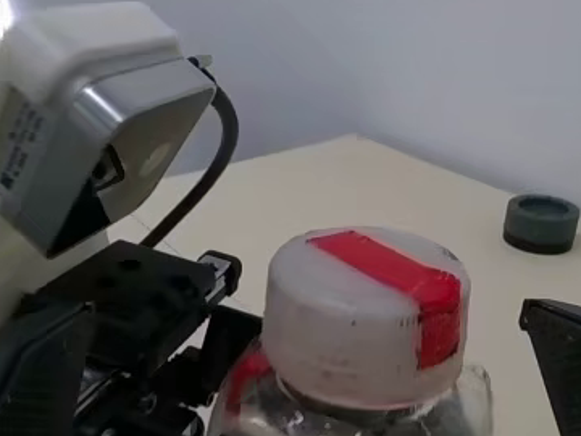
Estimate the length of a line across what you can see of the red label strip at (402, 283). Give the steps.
Real span: about 2.7 cm
Endpoints: (358, 233), (457, 344)
Span in pixels = sqrt((457 - 358)^2 + (344 - 233)^2) = 149 px
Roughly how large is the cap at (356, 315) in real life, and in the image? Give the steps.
Real span: about 3.4 cm
Endpoints: (267, 305), (465, 329)
Span in pixels = sqrt((465 - 267)^2 + (329 - 305)^2) = 199 px
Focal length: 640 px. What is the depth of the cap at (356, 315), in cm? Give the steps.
Depth = focal length * real span / span in pixels = 640 * 3.4 / 199 = 10.9 cm
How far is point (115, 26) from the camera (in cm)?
11.8
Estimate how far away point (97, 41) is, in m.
0.11
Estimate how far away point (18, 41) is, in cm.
10.5
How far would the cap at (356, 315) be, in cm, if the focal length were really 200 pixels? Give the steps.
Depth = focal length * real span / span in pixels = 200 * 3.4 / 199 = 3.4 cm
